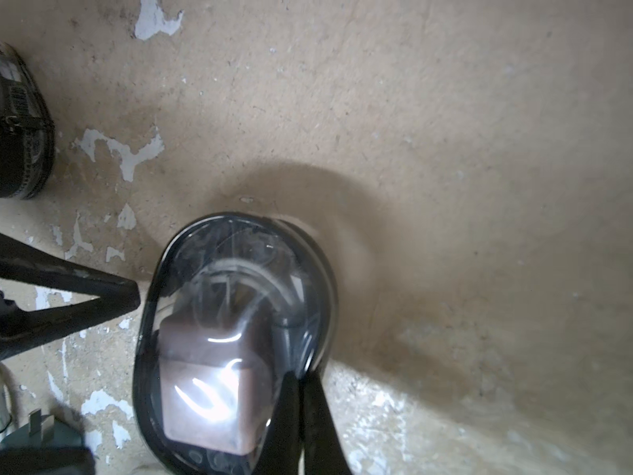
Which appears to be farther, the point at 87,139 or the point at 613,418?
the point at 87,139

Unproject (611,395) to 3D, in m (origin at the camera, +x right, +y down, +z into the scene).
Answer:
(0.096, 0.048, 0.095)

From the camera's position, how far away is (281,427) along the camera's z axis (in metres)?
0.068

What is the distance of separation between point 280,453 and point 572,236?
10.8 cm

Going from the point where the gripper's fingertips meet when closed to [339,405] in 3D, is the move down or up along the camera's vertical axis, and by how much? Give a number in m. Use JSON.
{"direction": "down", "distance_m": 0.019}

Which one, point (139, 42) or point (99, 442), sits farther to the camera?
point (99, 442)

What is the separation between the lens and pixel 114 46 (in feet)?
0.450

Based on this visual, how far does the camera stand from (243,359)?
0.305 ft

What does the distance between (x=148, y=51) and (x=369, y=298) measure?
0.519 ft

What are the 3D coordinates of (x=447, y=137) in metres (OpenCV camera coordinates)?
(0.047, -0.034, 0.100)

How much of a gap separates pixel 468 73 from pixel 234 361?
4.94 inches

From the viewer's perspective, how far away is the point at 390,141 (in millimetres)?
105

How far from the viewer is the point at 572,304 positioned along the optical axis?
95 millimetres

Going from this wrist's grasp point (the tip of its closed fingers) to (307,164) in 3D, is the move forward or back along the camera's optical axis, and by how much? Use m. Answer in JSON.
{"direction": "forward", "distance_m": 0.019}

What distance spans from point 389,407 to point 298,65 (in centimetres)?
13.9

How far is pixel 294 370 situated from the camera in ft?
0.306

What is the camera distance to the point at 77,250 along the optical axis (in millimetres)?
157

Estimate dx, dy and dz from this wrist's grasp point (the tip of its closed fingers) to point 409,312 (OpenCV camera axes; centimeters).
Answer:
(4.3, -2.3, 1.3)

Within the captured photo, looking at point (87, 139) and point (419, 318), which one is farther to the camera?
point (87, 139)

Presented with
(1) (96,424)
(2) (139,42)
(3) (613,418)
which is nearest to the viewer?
(3) (613,418)

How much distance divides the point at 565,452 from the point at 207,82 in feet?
0.650

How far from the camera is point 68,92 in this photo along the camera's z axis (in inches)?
5.85

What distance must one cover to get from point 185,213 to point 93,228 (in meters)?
0.070

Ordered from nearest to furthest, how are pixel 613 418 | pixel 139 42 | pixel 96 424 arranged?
pixel 613 418 < pixel 139 42 < pixel 96 424

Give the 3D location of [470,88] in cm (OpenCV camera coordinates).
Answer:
(5.4, -4.9, 9.7)

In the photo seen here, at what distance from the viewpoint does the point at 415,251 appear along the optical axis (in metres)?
0.106

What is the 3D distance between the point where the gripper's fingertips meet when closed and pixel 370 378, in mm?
35
